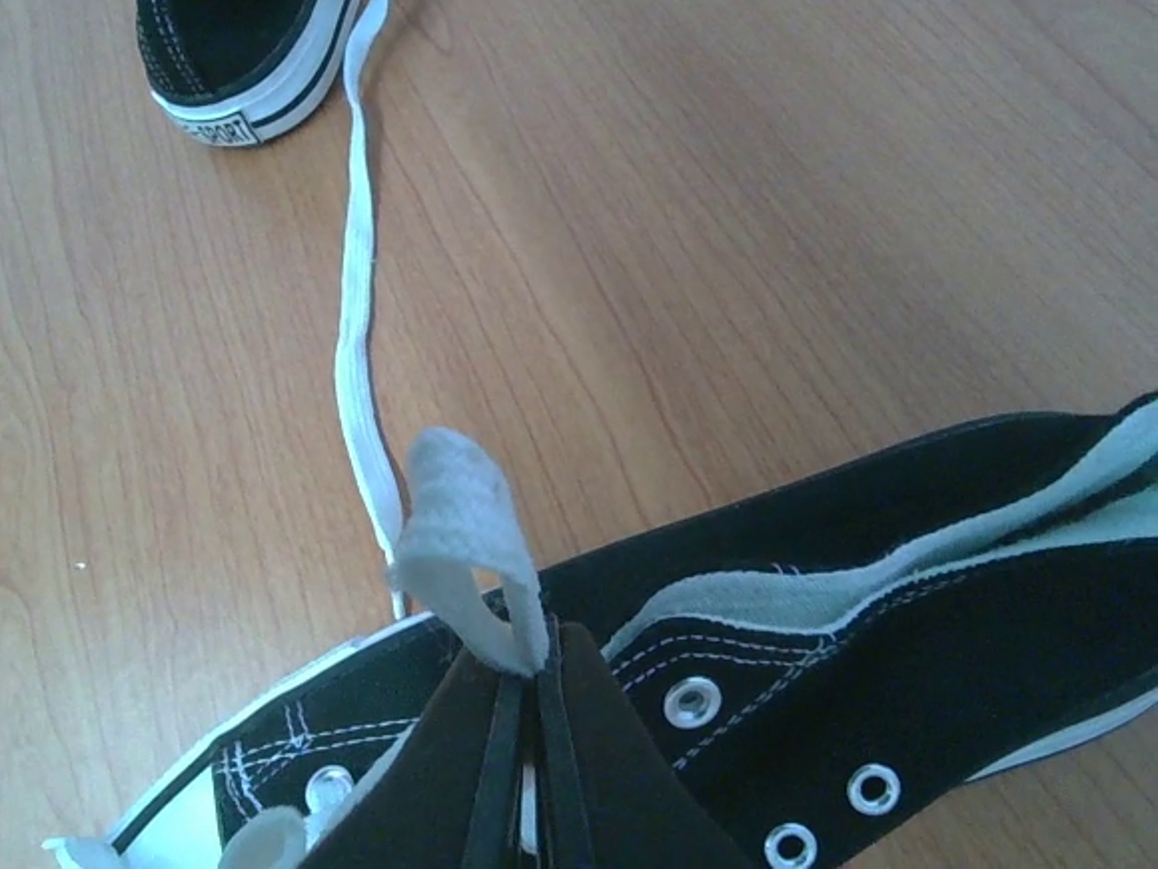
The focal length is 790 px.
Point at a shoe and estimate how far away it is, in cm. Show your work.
Position in the image: (246, 18)
Edges: (138, 27), (350, 27)
Size in pixels = 350 - 138 = 212 px
Real size: about 7.8 cm
Distance from the camera = focal length * real size / size in pixels = 790 * 7.8 / 212 = 29.1 cm
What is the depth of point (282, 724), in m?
0.168
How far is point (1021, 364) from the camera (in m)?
0.196
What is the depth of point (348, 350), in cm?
24.2
